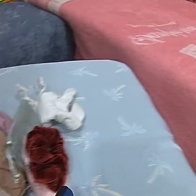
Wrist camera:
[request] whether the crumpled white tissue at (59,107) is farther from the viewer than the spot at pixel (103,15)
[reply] Nope
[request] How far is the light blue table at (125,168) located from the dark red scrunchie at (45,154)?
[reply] 0.117 meters
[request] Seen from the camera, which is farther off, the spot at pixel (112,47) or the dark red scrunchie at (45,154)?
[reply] The spot at pixel (112,47)
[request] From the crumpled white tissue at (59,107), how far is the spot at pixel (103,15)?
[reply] 0.393 meters
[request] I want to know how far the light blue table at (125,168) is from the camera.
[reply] 0.296 meters
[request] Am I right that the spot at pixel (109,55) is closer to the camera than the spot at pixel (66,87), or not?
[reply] Nope
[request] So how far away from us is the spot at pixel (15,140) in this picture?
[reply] 0.253 meters
